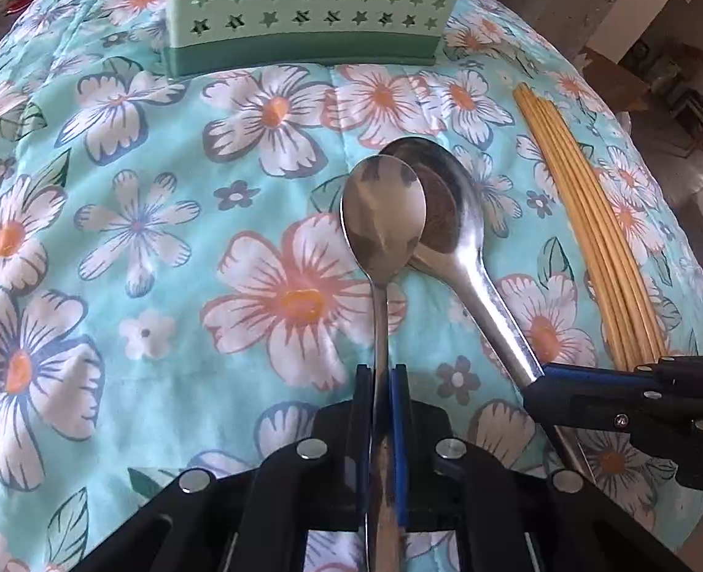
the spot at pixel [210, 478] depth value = 7.0 cm
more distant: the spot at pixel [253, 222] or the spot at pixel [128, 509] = the spot at pixel [253, 222]
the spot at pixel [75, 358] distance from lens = 9.7 cm
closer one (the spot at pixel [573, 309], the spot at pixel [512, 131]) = the spot at pixel [573, 309]
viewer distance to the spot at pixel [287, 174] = 15.3 cm
